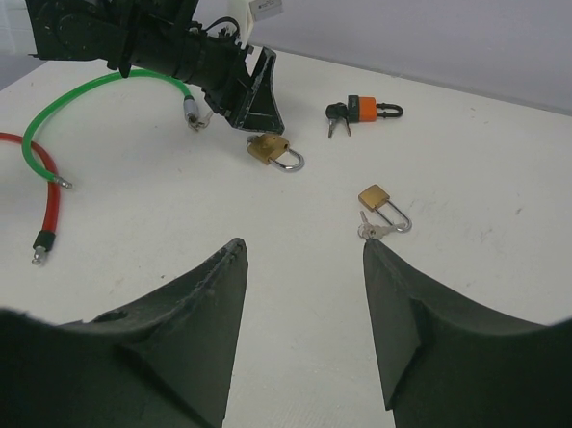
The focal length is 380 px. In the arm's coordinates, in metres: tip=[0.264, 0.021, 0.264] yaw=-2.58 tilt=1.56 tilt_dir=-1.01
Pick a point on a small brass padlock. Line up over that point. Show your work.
Small brass padlock: at (266, 146)
Going straight down, the gripper lands at: (334, 391)
Error right in the picture ≈ -0.083 m
Error up in the picture ≈ 0.315 m
Picture right, in the arm's axes = (cos(yaw), sin(yaw)) = (cos(-2.58), sin(-2.58)) = (-0.846, -0.533)
Picture up, in the arm's axes = (-sin(yaw), cos(yaw)) = (0.533, -0.846)
Move = error right × picture right + error up × picture up = -0.083 × (-0.846, -0.533) + 0.315 × (0.533, -0.846) = (0.238, -0.222) m
Goal = tip + move = (0.264, 0.021) + (0.238, -0.222) = (0.502, -0.201) m
Distance to move = √(0.238² + (-0.222)²) = 0.325 m
Already lined up (within 0.02 m)? 0.325 ≥ 0.02, so no
